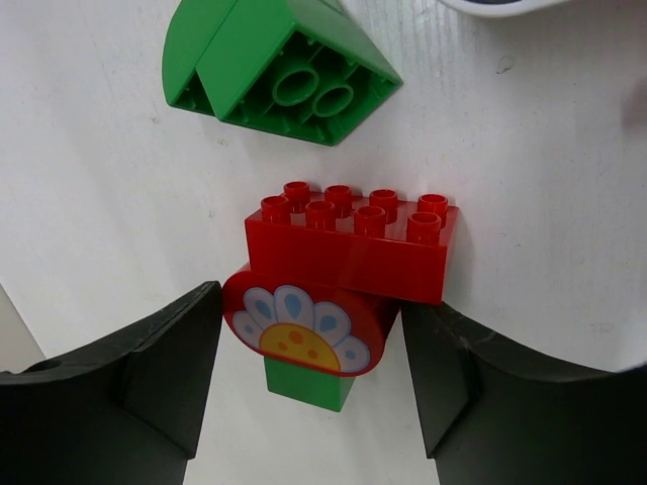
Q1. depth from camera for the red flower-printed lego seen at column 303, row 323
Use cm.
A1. 12.5 centimeters.

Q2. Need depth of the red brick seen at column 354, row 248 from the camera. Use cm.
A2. 10.7 centimeters.

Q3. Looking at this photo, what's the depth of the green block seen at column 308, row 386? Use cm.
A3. 14.1 centimeters.

